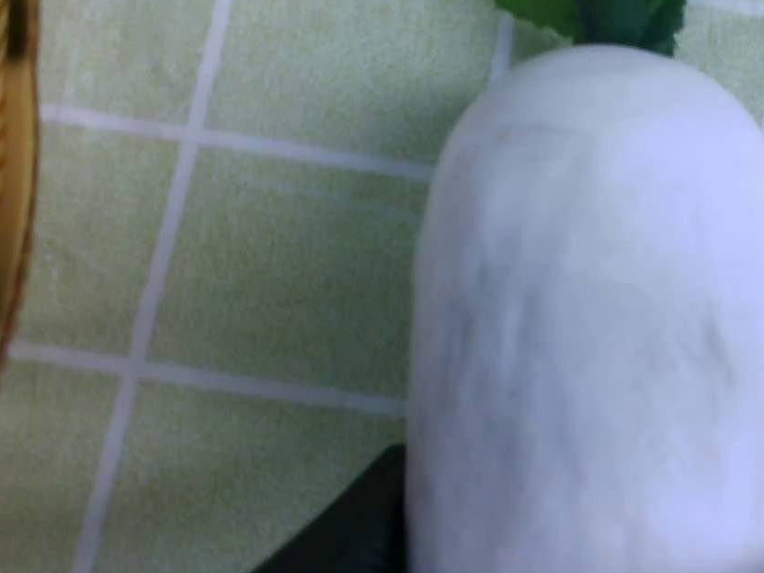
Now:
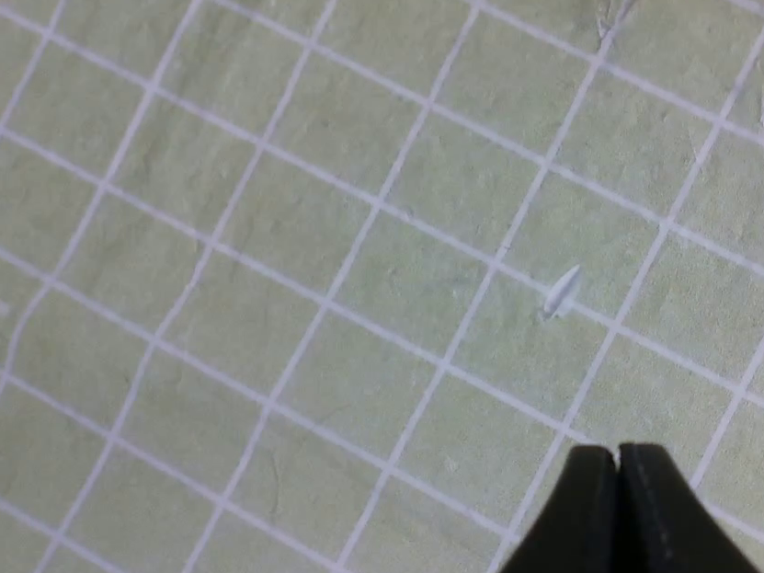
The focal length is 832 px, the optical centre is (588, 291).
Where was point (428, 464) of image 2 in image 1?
out of view
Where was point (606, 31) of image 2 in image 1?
out of view
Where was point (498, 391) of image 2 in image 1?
out of view
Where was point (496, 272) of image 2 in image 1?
out of view
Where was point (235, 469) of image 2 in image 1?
out of view
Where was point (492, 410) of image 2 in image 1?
out of view
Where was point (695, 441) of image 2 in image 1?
out of view
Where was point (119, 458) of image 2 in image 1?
out of view
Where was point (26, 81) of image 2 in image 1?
out of view
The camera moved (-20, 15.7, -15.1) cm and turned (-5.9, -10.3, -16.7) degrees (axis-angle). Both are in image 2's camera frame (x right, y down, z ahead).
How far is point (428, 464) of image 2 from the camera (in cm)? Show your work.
Same point in image 1: out of view, so can't triangulate
Depth ≈ 29.3 cm
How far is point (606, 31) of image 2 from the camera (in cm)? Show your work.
Same point in image 1: out of view, so can't triangulate
Depth ≈ 29.6 cm
